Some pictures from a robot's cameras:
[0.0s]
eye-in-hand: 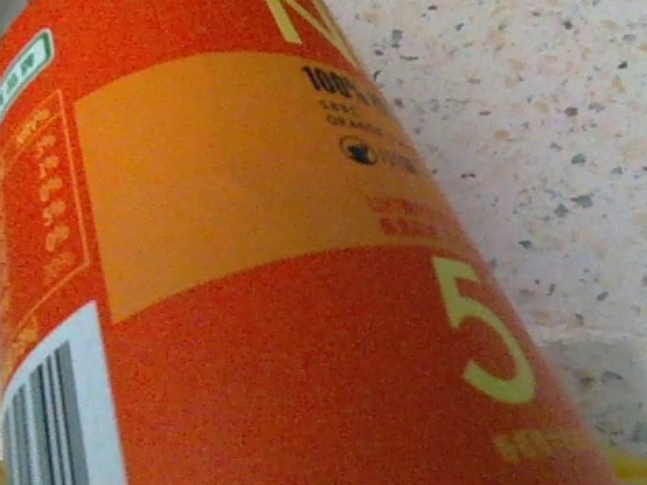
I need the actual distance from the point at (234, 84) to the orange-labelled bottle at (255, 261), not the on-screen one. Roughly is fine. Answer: 0.02 metres
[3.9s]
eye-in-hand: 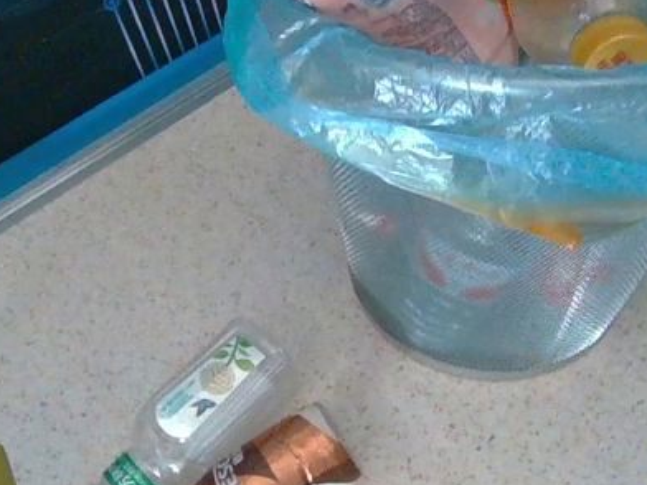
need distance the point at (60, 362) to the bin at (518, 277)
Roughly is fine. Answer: 0.36 metres
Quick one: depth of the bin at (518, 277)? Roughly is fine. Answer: 0.34 metres
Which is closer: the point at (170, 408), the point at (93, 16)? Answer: the point at (170, 408)
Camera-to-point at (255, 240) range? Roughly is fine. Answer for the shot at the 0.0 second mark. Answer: 0.06 metres
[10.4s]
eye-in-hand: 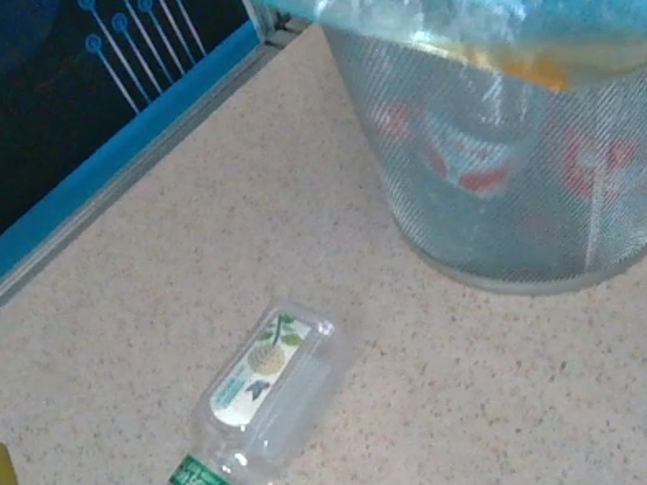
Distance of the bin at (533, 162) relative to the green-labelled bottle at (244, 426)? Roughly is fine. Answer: 0.22 metres
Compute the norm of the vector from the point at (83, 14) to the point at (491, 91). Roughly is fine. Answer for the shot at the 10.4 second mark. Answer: 0.49 metres
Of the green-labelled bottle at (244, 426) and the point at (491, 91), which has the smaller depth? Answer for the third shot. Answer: the point at (491, 91)
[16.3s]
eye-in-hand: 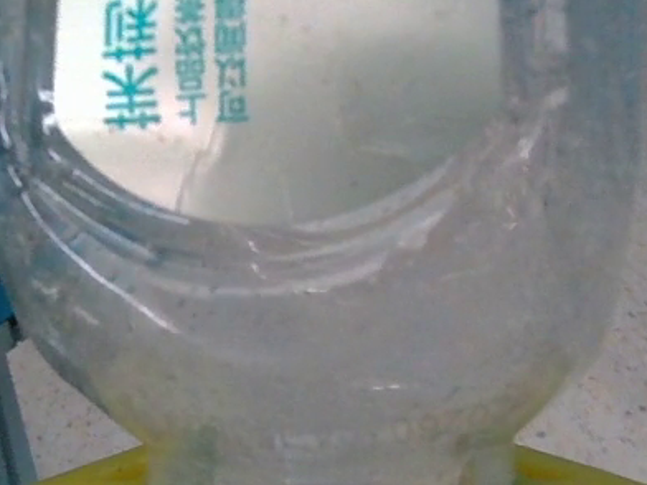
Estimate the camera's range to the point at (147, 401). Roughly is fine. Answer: 0.06 metres
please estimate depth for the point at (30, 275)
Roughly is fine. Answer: 0.07 metres
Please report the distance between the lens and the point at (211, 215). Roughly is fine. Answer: 0.06 metres
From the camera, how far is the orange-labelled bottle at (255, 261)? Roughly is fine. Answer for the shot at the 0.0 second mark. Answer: 0.06 metres
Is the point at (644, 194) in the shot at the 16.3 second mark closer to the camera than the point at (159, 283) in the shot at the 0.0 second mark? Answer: no
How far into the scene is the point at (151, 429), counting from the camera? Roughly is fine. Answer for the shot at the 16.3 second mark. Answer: 0.06 metres
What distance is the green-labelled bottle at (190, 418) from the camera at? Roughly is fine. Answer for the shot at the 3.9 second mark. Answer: 0.40 metres
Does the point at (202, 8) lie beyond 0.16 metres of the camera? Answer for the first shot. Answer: no
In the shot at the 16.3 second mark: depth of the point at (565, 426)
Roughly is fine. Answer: 0.32 metres
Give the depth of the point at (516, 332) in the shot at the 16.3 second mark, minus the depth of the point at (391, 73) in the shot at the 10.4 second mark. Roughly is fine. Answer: -0.26 metres
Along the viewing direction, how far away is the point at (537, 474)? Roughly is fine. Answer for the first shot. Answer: 0.05 metres
